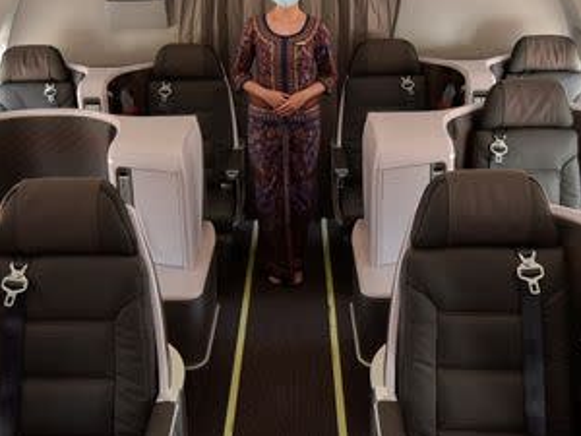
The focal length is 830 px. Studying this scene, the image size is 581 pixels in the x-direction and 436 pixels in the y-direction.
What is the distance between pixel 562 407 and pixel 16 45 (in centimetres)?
666

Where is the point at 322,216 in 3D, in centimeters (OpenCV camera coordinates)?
(28, -1, 737)

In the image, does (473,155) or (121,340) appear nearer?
(121,340)

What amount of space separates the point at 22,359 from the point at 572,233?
1989 mm

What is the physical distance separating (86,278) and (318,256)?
3.89 meters

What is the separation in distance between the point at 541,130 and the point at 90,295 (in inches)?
135

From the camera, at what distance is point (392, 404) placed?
9.60 feet

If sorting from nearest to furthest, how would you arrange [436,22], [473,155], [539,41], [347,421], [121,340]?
[121,340], [347,421], [473,155], [539,41], [436,22]

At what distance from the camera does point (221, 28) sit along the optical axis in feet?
26.1

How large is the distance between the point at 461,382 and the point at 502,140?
2674 mm

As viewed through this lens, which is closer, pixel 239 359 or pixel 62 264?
pixel 62 264

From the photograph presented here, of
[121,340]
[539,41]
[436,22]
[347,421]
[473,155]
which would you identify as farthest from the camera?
[436,22]

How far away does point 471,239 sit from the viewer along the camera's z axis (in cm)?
290

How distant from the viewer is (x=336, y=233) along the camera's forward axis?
692cm

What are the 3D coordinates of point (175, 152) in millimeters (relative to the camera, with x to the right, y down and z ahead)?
(-626, -352, 4484)

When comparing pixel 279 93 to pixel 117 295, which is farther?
pixel 279 93

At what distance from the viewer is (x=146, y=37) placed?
823cm

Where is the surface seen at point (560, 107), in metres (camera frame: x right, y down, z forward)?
(1.69, -0.69, 5.25)

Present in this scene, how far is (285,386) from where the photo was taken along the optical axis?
462 centimetres

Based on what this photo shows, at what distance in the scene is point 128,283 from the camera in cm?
283

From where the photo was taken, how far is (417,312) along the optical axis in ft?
9.49

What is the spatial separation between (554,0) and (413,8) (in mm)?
1513

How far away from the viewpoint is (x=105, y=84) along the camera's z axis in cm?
660
